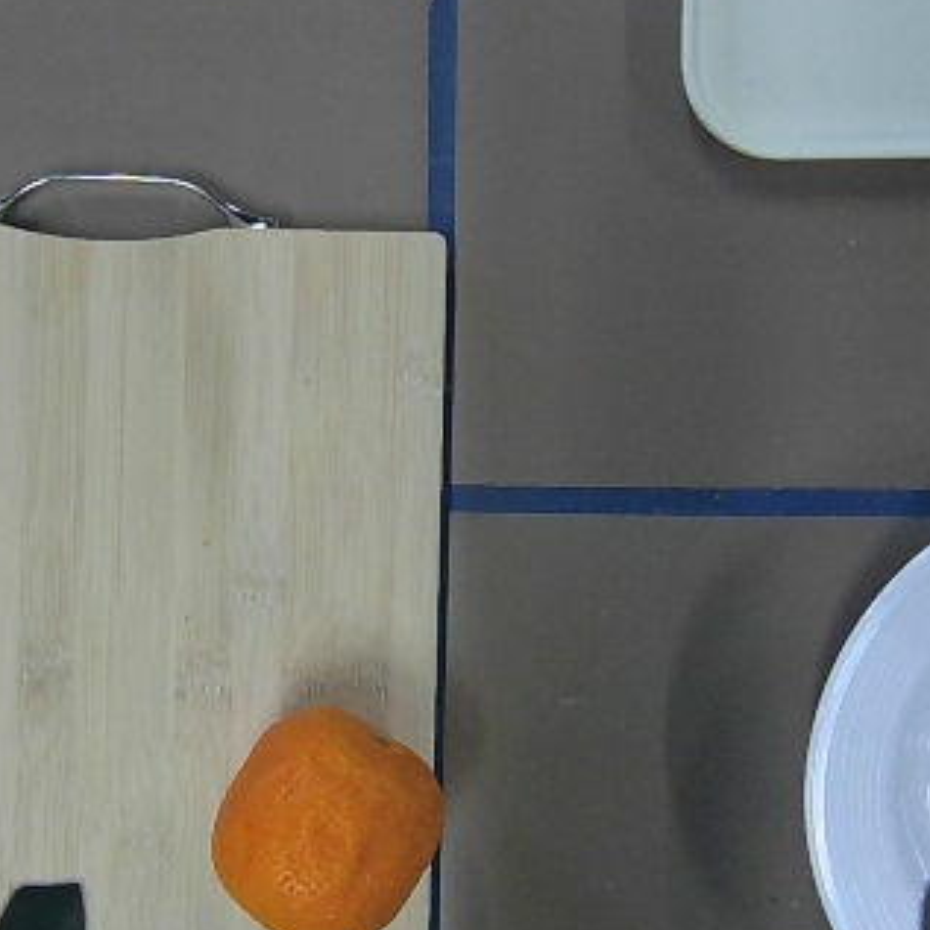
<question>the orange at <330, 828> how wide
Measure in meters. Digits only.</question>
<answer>0.068</answer>
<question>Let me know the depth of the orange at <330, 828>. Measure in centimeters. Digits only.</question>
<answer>42.8</answer>
